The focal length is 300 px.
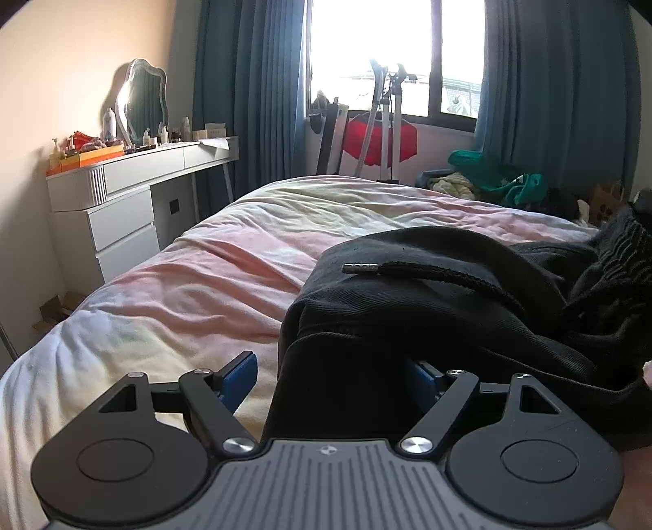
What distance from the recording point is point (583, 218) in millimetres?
1117

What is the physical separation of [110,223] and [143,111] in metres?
0.892

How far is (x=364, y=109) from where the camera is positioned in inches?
71.22

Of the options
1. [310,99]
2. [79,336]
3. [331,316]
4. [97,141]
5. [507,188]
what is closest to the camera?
[331,316]

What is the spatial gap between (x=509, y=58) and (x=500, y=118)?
1.402ft

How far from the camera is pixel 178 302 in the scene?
1.006ft

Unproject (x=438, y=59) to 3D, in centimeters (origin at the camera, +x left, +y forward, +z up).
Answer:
(-71.8, 150.5, 147.1)

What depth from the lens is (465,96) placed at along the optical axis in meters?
1.581

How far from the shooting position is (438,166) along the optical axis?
171.8 centimetres

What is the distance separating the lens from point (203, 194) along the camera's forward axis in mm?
2061

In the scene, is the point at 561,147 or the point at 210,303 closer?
the point at 210,303

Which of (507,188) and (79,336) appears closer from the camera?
(79,336)

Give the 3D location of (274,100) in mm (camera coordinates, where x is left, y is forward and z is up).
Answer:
(355, 1709, 1189)

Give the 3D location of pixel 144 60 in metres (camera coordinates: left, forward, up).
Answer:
(1.083, 1.169, 1.306)

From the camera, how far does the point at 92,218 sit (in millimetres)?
910

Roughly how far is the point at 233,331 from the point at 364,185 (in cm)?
57.1

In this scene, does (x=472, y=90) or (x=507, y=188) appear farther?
(x=472, y=90)

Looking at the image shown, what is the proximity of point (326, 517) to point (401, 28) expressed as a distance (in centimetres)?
230.4

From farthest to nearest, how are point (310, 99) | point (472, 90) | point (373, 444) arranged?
point (310, 99) → point (472, 90) → point (373, 444)

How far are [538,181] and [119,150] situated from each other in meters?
1.955

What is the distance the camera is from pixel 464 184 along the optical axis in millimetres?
1455

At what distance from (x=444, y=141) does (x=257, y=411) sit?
1916 millimetres

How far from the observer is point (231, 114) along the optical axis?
1815 millimetres
